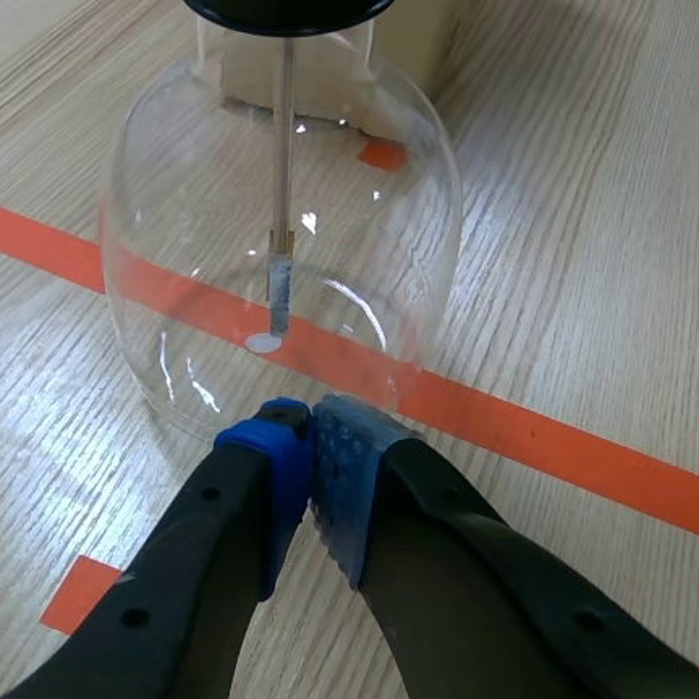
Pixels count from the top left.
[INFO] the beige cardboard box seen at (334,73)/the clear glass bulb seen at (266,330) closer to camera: beige cardboard box
